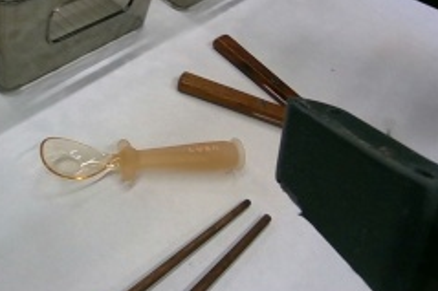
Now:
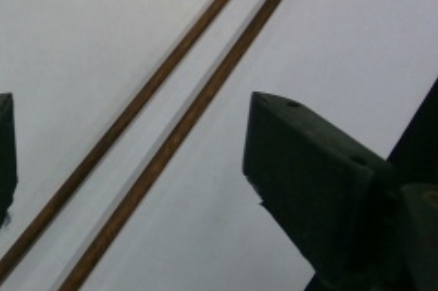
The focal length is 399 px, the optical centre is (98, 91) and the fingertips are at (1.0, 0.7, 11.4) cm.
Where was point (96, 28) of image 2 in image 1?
[61, 257]
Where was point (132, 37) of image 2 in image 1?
[88, 275]
